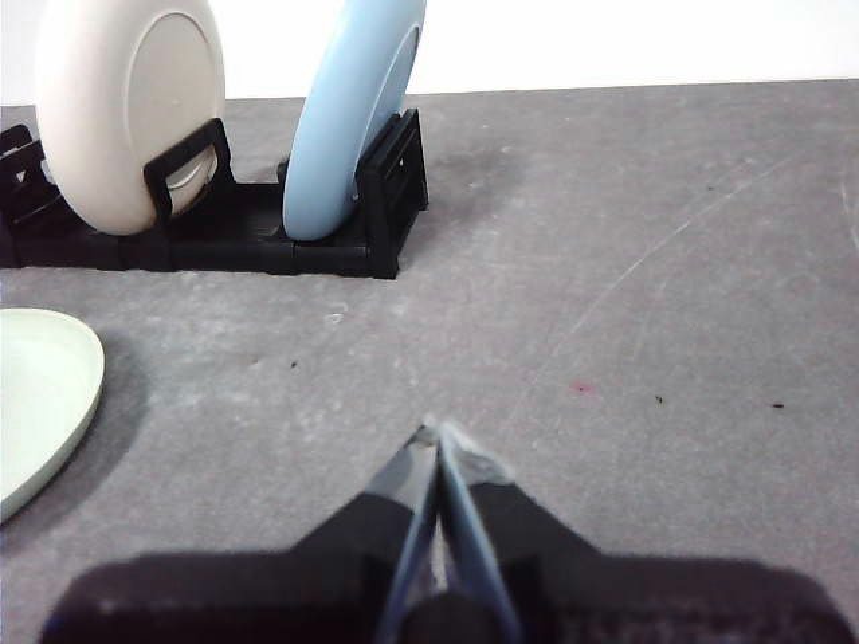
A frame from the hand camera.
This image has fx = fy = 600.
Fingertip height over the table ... 113 millimetres
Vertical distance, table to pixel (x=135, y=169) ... 77 millimetres
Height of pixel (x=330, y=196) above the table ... 66 millimetres
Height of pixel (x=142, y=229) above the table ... 29 millimetres
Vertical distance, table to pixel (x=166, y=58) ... 133 millimetres
